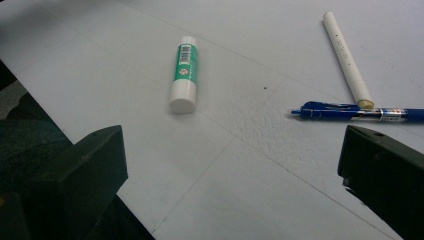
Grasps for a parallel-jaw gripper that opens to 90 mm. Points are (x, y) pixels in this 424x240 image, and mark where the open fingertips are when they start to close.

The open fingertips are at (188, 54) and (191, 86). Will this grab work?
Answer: No

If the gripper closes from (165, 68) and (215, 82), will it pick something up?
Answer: Yes

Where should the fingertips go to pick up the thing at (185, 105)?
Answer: [[170, 77], [208, 75]]

